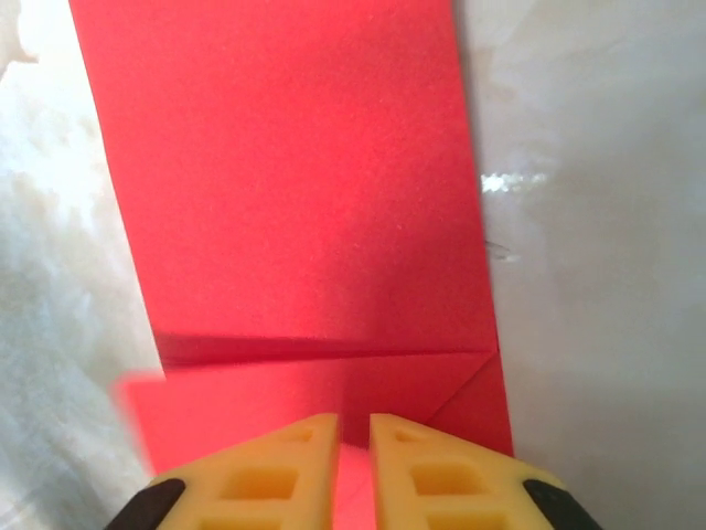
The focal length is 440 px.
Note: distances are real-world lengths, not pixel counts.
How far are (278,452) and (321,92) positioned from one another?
6.5 cm

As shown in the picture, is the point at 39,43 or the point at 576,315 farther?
the point at 39,43

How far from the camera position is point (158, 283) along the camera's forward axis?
0.396 ft

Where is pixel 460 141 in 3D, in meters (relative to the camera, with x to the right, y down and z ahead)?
(0.018, -0.021, 0.071)

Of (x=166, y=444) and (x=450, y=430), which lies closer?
(x=450, y=430)

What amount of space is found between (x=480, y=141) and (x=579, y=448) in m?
0.06

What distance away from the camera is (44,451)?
0.623ft

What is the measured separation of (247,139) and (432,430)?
70 millimetres

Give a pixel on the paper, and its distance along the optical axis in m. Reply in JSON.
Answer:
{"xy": [287, 188], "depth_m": 0.090}

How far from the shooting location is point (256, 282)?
0.331ft

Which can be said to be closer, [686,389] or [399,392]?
[686,389]

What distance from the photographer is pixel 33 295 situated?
16.3 centimetres

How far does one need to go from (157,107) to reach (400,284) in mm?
75

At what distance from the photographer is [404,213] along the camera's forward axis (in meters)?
0.08

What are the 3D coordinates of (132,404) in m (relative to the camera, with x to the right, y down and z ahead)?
(-0.074, 0.045, 0.144)

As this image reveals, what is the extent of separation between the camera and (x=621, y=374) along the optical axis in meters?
0.07

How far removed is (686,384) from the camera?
0.210 feet

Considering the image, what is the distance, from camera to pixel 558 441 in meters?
0.07
